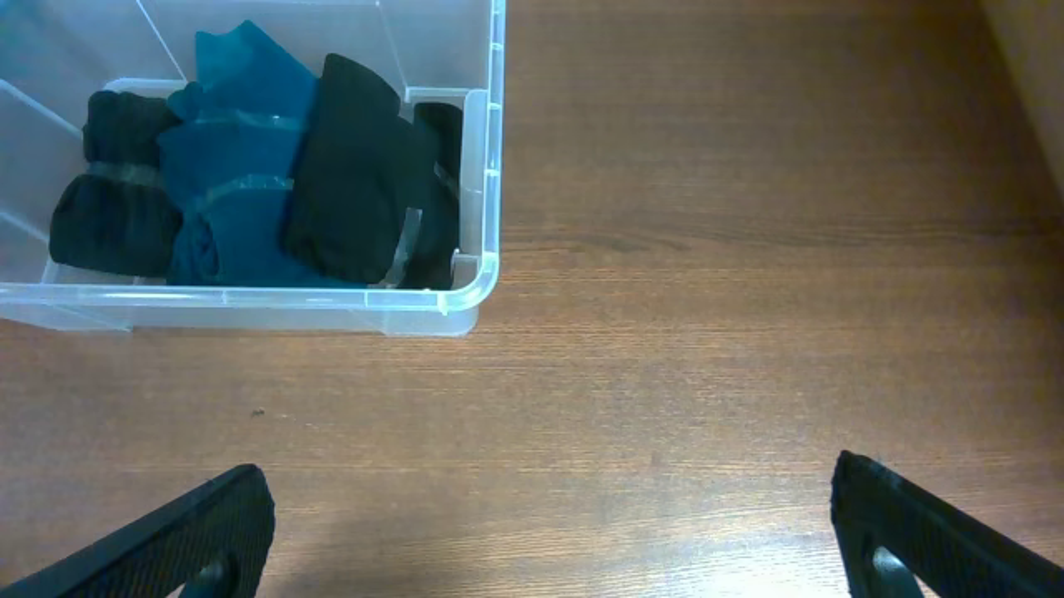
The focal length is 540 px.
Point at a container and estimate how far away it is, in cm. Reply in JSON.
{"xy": [83, 47], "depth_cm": 46.2}
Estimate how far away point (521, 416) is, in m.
0.422
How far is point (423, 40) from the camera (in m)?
0.462
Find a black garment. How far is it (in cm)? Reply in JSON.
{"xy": [117, 218], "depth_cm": 41.1}
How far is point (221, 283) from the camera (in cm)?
36.3
